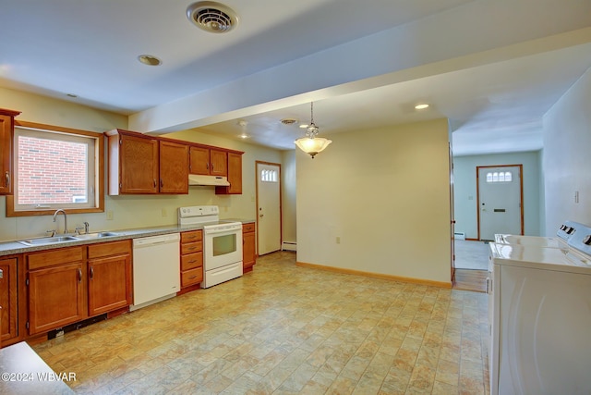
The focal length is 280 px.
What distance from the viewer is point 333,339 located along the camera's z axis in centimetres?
266

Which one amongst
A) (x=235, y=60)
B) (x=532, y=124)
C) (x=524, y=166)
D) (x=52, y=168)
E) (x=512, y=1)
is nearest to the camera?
(x=512, y=1)

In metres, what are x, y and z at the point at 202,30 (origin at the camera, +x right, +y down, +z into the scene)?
(-0.63, -1.13, 1.88)

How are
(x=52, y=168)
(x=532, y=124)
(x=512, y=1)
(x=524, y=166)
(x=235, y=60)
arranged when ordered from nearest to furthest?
(x=512, y=1), (x=235, y=60), (x=52, y=168), (x=532, y=124), (x=524, y=166)

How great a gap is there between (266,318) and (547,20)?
3.26 m

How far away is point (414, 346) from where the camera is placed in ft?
8.25

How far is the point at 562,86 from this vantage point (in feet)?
9.12

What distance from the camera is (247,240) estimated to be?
486 cm

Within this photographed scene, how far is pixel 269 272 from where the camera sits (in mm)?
4941

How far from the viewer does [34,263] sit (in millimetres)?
2533

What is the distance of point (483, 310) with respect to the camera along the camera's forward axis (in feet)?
10.7

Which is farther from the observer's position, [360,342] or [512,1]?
[360,342]

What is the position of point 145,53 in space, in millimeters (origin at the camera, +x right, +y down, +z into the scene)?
(-1180, -1133, 2178)

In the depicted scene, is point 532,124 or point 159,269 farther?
point 532,124

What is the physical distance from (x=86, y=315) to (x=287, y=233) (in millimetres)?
4411

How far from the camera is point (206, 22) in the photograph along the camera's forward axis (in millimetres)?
1773

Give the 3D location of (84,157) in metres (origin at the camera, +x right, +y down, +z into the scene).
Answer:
(-2.64, -0.50, 3.46)

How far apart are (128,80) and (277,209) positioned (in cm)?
441

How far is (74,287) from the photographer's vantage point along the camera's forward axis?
2.79m

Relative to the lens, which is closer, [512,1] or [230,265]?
[512,1]

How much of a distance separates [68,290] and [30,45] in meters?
2.19

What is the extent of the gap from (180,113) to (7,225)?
2.06m

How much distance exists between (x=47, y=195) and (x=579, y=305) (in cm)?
472
